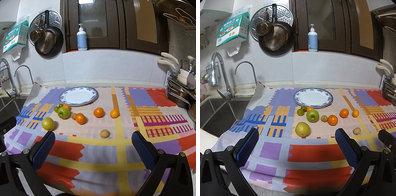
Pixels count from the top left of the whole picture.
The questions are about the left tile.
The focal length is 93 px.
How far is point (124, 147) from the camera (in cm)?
24.3
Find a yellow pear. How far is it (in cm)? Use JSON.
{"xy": [47, 123], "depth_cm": 28.9}
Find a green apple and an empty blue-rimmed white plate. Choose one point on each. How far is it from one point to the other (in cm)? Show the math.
Green apple: at (63, 112), depth: about 34.4 cm
Empty blue-rimmed white plate: at (92, 90), depth: about 55.5 cm
Difference in the image plane: about 15.7 cm
Depth difference = 55.5 - 34.4 = 21.1 cm
Total distance = sqrt(difference in the image plane^2 + depth difference^2) = sqrt(15.7^2 + 21.1^2) = 26.3 cm
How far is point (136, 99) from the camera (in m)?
0.465
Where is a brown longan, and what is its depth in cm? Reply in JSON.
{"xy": [104, 133], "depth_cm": 27.2}
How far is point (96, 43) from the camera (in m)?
0.515
